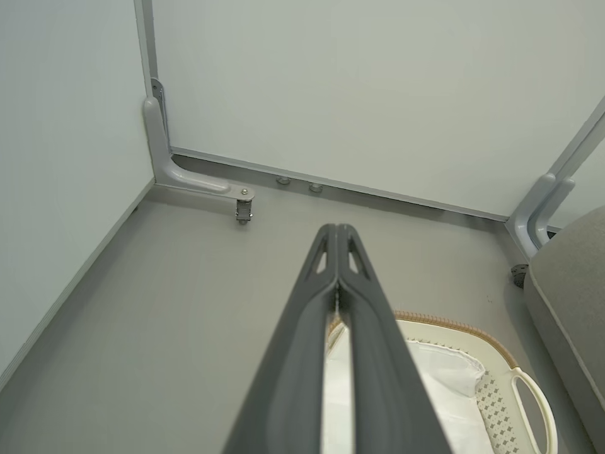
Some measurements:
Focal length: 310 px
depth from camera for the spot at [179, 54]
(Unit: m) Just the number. 0.696
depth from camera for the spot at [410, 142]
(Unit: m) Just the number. 0.758
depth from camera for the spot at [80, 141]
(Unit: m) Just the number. 0.462
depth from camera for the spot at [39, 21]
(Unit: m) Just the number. 0.348
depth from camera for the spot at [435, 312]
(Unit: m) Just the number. 0.667
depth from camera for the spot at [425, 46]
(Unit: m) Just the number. 0.624
